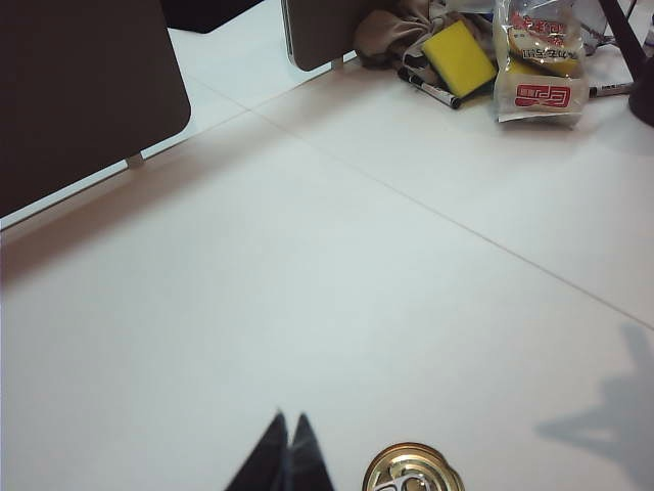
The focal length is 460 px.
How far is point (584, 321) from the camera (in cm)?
43.7
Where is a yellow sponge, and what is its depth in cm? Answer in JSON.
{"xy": [460, 56], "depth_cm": 72.5}
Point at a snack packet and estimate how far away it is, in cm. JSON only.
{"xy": [540, 60], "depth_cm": 63.9}
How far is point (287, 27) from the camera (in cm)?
74.5
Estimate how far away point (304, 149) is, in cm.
68.0
